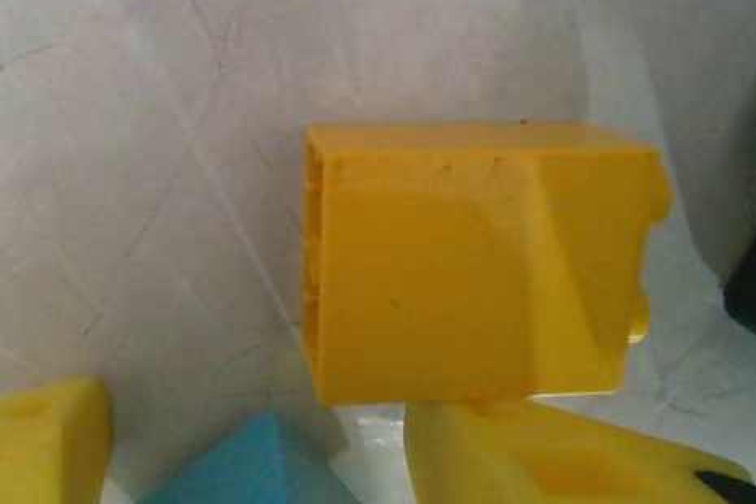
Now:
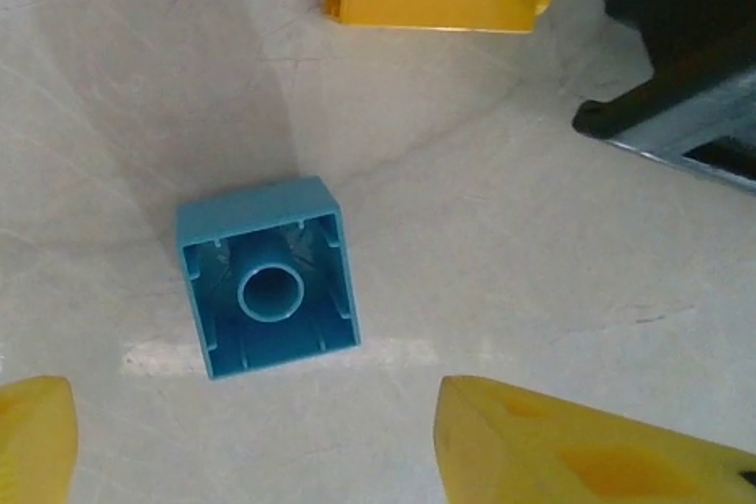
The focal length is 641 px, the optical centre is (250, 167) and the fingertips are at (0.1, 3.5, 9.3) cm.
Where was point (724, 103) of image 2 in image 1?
out of view
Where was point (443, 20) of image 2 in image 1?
[479, 389]
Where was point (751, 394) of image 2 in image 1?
out of view
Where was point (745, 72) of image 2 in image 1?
out of view
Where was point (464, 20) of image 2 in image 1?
[512, 386]
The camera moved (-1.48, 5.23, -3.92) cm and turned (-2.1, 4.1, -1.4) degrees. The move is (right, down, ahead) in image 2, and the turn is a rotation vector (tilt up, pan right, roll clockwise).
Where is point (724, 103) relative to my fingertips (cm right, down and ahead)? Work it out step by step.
Match in image 1: out of view, so can't triangulate
Depth by eye ≈ 9.8 cm
Right of the camera = (x - centre x) × depth / focal length = (724 - 250) × 9.8 / 641 = 7.2 cm
Down from the camera = (y - centre y) × depth / focal length = (103 - 167) × 9.8 / 641 = -1.0 cm
Offset = (right, down, depth) - fingertips = (7.2, -1.0, 9.8) - (0.1, 3.5, 9.3) = (7.1, -4.5, 0.5) cm
Between the fingers? no
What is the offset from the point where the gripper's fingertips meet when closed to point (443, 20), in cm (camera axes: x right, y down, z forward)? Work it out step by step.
Match in image 1: (479, 389)
Lens distortion: small
Without the rotation = (479, 389) rotated by (2.1, -4.1, 1.4) degrees = (421, 363)
Parallax in y = 363 - 20 = 343 px
Pixels from centre = 363 - 167 = 196 px
Depth = (focal length × move down - pixels from centre × move ahead) / parallax = (641 × 5.23 - 196 × (-3.92)) / 343 = (3352.43 - (-768.32)) / 343 = 4120.75 / 343 = 12.0 cm
Right of the camera = (x - centre x) × depth / focal length = (443 - 250) × 12.0 / 641 = 3.6 cm
Down from the camera = (y - centre y) × depth / focal length = (20 - 167) × 12.0 / 641 = -2.8 cm
Offset = (right, down, depth) - fingertips = (3.6, -2.8, 12.0) - (0.1, 3.5, 9.3) = (3.5, -6.3, 2.7) cm
Between the fingers? no
